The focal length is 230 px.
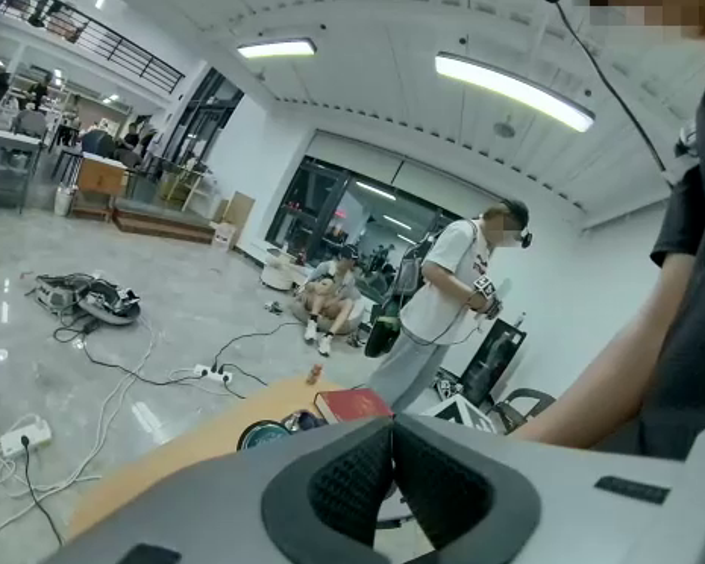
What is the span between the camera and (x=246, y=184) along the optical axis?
3.976 metres

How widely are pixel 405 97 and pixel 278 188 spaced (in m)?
2.397

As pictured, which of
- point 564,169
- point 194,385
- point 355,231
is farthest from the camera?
point 355,231

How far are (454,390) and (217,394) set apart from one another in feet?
7.368

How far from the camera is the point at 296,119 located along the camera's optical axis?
144.12 inches

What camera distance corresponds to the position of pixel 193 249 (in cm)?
308.1

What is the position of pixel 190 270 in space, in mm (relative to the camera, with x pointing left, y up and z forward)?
(1839, 162, 2408)

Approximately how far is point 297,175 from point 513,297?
393.8 cm

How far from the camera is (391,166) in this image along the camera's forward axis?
332.4cm

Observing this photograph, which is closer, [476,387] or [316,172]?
[476,387]

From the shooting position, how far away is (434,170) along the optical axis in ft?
10.087

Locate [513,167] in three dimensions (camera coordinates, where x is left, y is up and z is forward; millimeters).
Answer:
(-2018, 1573, 2414)

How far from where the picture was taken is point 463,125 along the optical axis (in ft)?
7.475

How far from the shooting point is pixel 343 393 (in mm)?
788

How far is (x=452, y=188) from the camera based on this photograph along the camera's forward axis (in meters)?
3.005

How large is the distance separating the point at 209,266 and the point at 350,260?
183.6cm

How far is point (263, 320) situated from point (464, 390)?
7.764ft

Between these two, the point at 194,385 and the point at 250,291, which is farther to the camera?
the point at 250,291

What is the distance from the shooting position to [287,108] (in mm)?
3734

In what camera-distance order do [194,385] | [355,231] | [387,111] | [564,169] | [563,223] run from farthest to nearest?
1. [355,231]
2. [387,111]
3. [563,223]
4. [564,169]
5. [194,385]

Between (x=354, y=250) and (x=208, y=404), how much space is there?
1.974 m

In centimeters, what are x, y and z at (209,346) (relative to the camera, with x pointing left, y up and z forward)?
(99.4, -41.7, 145.2)

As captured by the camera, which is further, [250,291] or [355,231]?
[355,231]
